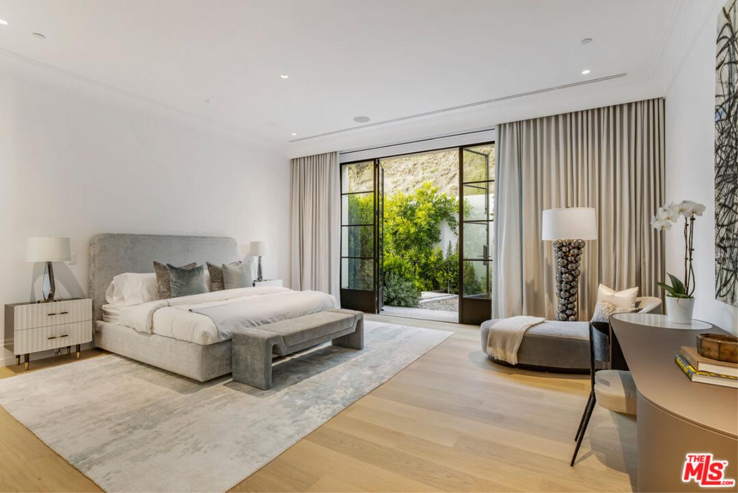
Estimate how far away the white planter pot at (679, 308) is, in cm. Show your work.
Edge pixels: (666, 310), (693, 310)
Real size: about 16.3 cm
Size in the image = 693 - 666 = 27 px
Focal length: about 370 px
Depth = focal length * real size / size in the image = 370 * 16.3 / 27 = 223.4 cm
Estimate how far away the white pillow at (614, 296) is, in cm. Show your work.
Edge pixels: (597, 294), (637, 298)
Real size: about 36.7 cm
Size in the image = sqrt((637 - 597)^2 + (298 - 294)^2) = 40 px
Depth = focal length * real size / size in the image = 370 * 36.7 / 40 = 339.5 cm
